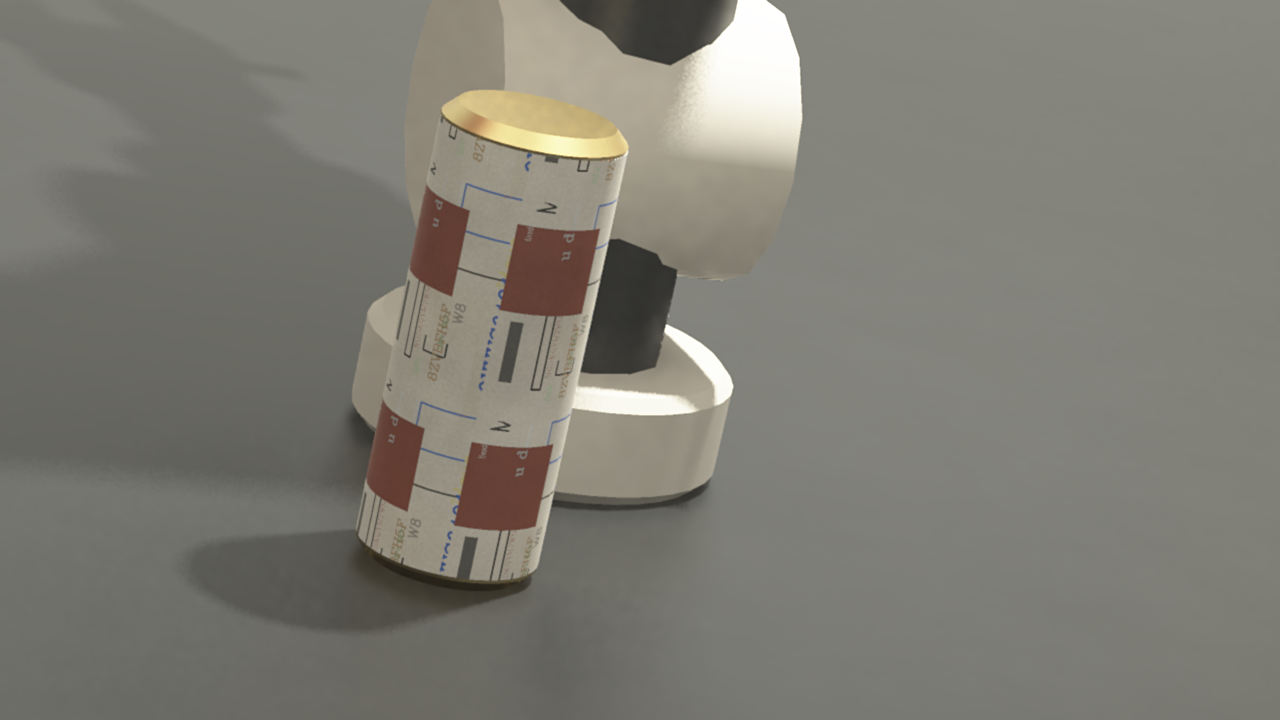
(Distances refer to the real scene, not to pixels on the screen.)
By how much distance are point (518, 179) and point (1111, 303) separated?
0.559m

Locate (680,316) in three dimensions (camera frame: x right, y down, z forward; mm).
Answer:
(15, -16, 1486)

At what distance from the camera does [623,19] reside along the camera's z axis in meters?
1.238

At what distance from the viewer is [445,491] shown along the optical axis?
3.778 feet

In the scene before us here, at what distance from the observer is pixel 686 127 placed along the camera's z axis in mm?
1244

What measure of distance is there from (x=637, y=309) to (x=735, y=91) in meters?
0.075

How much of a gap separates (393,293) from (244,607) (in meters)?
0.214

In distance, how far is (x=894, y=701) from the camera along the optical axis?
1153mm

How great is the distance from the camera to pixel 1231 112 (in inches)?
81.24

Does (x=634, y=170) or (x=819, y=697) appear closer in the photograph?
(x=819, y=697)

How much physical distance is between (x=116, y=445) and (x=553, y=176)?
17.8cm

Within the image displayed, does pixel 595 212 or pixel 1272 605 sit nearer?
pixel 595 212

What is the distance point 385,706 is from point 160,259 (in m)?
0.381

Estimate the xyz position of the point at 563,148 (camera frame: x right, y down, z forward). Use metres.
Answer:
(-0.021, -0.058, 1.126)

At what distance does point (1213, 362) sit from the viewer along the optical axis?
1584 mm

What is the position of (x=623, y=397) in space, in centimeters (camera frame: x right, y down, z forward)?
(-0.5, 1.1, 125.4)

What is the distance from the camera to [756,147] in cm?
125.3

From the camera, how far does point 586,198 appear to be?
3.720ft

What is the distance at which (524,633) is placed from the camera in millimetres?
1142

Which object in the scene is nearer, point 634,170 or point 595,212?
point 595,212

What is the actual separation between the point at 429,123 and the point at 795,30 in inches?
30.13
